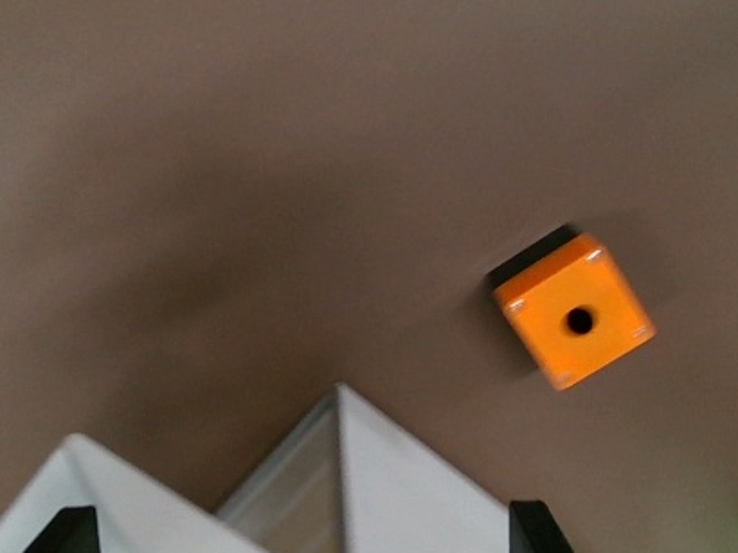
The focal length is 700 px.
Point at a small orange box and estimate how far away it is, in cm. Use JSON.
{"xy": [566, 296], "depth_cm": 45.6}
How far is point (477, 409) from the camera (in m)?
0.55
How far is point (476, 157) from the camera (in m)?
0.49
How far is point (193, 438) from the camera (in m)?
0.56
